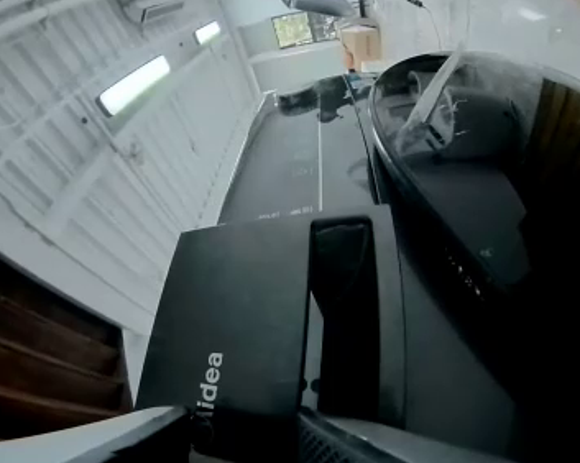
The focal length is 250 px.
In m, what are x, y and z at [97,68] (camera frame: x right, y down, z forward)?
(-1.724, -1.703, 1.825)

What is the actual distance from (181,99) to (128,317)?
120.16 inches

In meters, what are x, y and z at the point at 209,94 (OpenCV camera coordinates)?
(-1.295, -2.445, 4.056)

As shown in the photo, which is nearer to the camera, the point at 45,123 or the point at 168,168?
the point at 45,123

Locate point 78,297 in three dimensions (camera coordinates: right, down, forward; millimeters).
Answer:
(-1455, 407, 1284)

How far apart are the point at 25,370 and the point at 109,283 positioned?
0.914m

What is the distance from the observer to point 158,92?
2.520 meters

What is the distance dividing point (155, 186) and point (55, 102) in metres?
1.372

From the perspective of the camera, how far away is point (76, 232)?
1.554 m

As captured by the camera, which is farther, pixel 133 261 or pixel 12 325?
pixel 133 261

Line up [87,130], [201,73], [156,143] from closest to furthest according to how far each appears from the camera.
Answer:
[87,130] → [156,143] → [201,73]

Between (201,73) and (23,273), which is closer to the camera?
(23,273)

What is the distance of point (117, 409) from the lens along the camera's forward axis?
49.26 inches

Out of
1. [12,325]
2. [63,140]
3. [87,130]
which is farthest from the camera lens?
[87,130]

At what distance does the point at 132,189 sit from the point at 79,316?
1376 mm

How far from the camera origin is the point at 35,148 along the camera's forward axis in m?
1.244

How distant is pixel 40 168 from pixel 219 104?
12.126ft

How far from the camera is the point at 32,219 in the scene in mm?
1027

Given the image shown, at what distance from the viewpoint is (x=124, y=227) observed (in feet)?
6.836

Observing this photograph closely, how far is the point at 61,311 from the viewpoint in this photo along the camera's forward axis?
4.145ft

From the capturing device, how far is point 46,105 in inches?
52.28

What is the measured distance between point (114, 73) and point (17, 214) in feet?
6.271

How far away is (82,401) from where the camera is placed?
1.020 m
